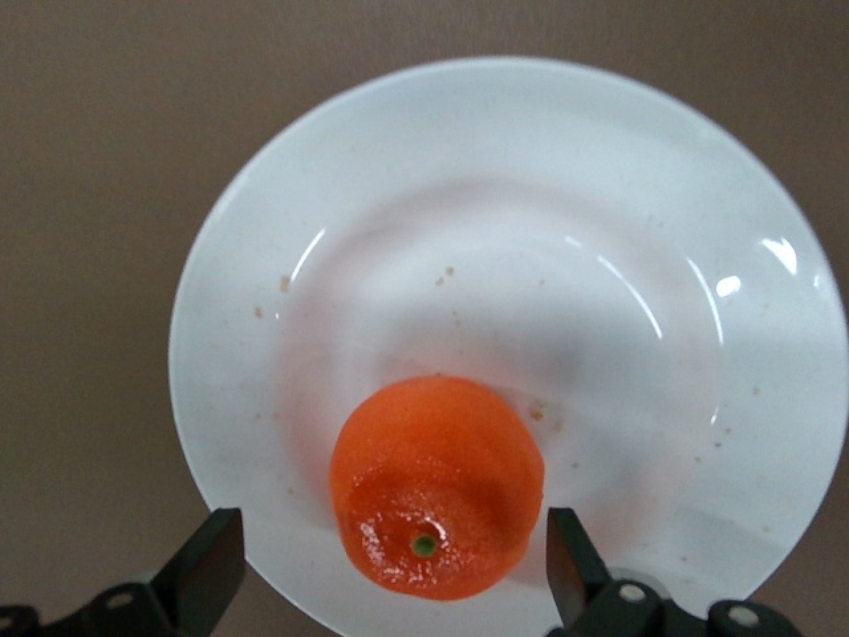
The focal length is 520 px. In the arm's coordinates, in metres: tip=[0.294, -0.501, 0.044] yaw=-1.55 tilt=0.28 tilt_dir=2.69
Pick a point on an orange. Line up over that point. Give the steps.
Orange: at (438, 470)
Going straight down, the gripper lands at: (396, 518)
Gap right in the picture ≈ 0.014 m
Gap up in the picture ≈ 0.023 m
Picture right, in the arm's axes = (cos(yaw), sin(yaw)) = (cos(-1.55), sin(-1.55)) = (0.021, -1.000)
Picture up, in the arm's axes = (-sin(yaw), cos(yaw)) = (1.000, 0.021)
Move = gap right × picture right + gap up × picture up = 0.014 × (0.021, -1.000) + 0.023 × (1.000, 0.021) = (0.023, -0.014) m
New position = tip + move = (0.294, -0.501) + (0.023, -0.014) = (0.317, -0.515) m
Length of the move = √(0.023² + (-0.014)²) = 0.027 m
Already lined up (within 0.02 m)? 0.027 ≥ 0.02, so no
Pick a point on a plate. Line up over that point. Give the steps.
Plate: at (537, 228)
Going straight down, the gripper lands at: (396, 518)
Gap right in the picture ≈ 0.044 m
Gap up in the picture ≈ 0.084 m
Picture right, in the arm's axes = (cos(yaw), sin(yaw)) = (cos(-1.55), sin(-1.55)) = (0.021, -1.000)
Picture up, in the arm's axes = (-sin(yaw), cos(yaw)) = (1.000, 0.021)
Move = gap right × picture right + gap up × picture up = 0.044 × (0.021, -1.000) + 0.084 × (1.000, 0.021) = (0.085, -0.042) m
New position = tip + move = (0.294, -0.501) + (0.085, -0.042) = (0.379, -0.543) m
Length of the move = √(0.085² + (-0.042)²) = 0.095 m
Already lined up (within 0.02 m)? 0.095 ≥ 0.02, so no
